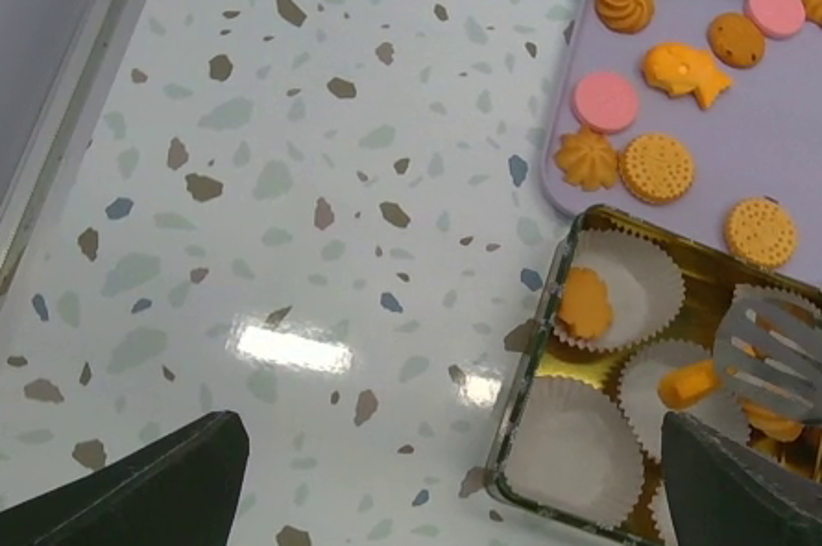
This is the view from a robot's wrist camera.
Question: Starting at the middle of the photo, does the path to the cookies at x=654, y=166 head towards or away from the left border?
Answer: away from

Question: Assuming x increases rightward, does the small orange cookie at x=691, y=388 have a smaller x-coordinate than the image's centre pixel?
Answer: no

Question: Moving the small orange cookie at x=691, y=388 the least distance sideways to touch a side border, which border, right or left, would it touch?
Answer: right

